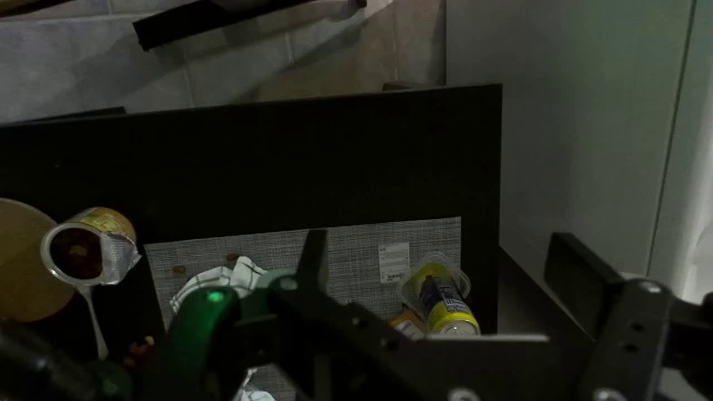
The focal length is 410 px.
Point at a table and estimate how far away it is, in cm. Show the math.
Pixel: (251, 179)
Edge pixels: (32, 204), (499, 208)
Size in pixels = sqrt((499 - 32)^2 + (208 - 204)^2) = 467 px
Physical size: about 63.2 cm
Distance = focal length * physical size / size in pixels = 410 * 63.2 / 467 = 55.5 cm
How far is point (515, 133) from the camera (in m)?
0.793
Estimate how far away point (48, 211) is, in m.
0.541
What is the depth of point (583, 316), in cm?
13.4
